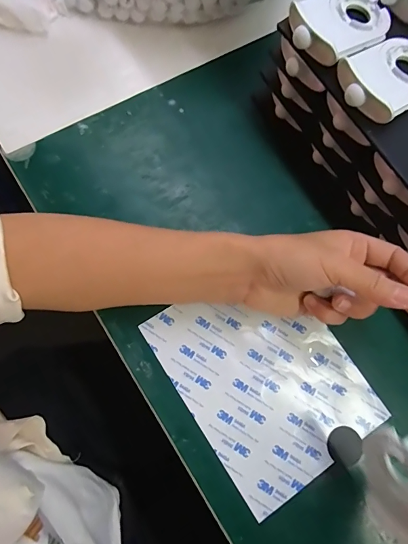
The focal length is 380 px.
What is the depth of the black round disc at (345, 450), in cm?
30.2
